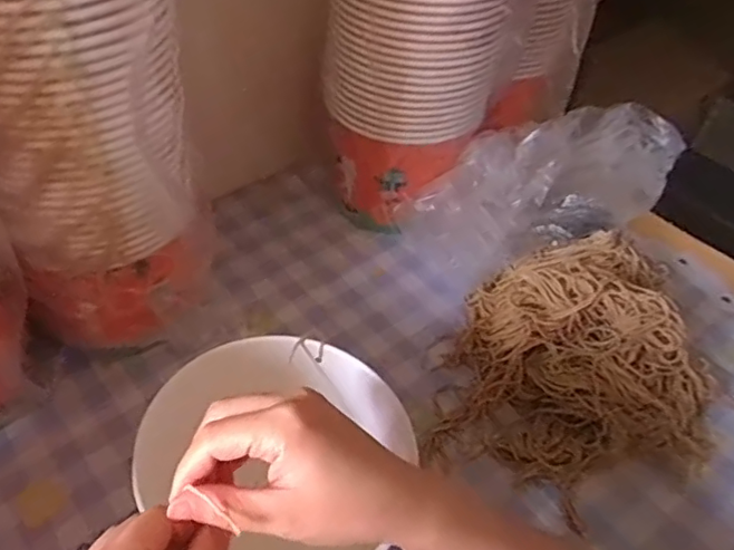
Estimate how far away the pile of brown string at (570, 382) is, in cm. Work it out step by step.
Opposite edges: (580, 237), (580, 532)
Physical size ≈ 25.7 cm
Apparent size = 532 − 237 = 295 px
Focal length ≈ 620 px
Distance = focal length × physical size ÷ apparent size = 620 × 25.7 ÷ 295 = 54.0 cm
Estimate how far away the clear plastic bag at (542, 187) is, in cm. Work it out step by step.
Opposite edges: (404, 246), (677, 130)
Physical size ≈ 31.1 cm
Apparent size = √((677 − 404)² + (246 − 130)²) = 297 px
Distance = focal length × physical size ÷ apparent size = 620 × 31.1 ÷ 297 = 64.9 cm
